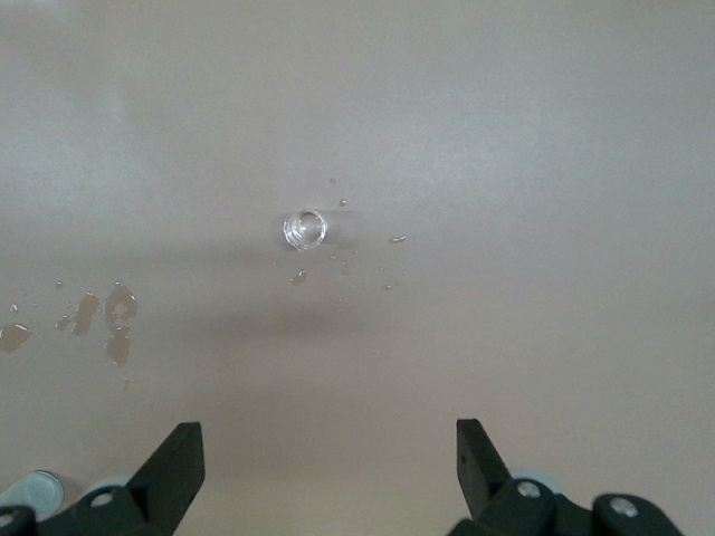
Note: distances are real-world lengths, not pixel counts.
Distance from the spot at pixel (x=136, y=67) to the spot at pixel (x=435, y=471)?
69.8 cm.

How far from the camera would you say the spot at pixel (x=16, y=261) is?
60.6 cm.

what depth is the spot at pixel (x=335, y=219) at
58.4 cm.

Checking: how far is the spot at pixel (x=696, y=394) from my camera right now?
60.9 cm.

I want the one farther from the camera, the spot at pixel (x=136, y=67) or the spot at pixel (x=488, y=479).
The spot at pixel (x=136, y=67).

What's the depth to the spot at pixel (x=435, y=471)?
64.1 cm.

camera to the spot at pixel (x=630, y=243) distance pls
58.0 cm.

